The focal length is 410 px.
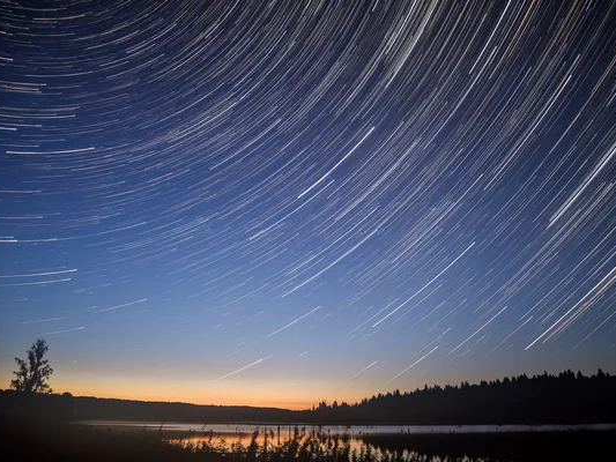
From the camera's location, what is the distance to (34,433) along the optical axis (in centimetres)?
2999

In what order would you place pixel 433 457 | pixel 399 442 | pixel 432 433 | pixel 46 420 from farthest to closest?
1. pixel 432 433
2. pixel 46 420
3. pixel 399 442
4. pixel 433 457

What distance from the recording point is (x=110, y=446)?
25.5 m

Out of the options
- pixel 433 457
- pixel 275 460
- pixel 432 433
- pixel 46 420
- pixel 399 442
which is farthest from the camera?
pixel 432 433

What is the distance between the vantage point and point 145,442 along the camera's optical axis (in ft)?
98.9

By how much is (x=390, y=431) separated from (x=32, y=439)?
2598 inches

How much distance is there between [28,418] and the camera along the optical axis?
4992cm

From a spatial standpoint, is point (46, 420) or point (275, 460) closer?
point (275, 460)

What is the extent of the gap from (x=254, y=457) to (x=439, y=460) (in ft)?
43.1

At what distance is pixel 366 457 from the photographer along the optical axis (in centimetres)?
2603

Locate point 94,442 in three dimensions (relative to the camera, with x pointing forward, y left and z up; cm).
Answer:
(2729, 1408, -1411)

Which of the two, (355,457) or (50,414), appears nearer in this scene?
(355,457)

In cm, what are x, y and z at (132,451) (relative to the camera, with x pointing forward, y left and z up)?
(2377, 1008, -1277)

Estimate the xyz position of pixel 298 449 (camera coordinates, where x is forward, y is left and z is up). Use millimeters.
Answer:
(31485, 683, -16942)

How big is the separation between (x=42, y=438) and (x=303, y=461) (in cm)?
1761

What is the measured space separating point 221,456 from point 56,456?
9.09m

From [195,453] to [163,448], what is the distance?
2.23 metres

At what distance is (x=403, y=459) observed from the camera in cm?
2823

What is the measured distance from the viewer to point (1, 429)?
29.0m

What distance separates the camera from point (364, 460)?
980 inches

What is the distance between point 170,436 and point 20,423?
14.9 m

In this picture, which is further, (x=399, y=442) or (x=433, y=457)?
(x=399, y=442)

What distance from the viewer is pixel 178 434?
5197 centimetres
